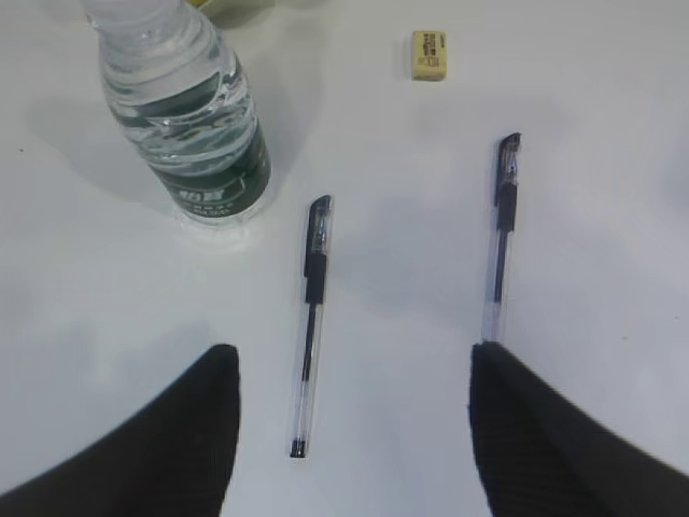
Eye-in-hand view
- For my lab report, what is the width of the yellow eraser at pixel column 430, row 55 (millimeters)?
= 24
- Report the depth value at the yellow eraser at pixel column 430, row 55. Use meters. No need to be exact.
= 0.36
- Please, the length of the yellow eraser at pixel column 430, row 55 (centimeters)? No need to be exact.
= 4
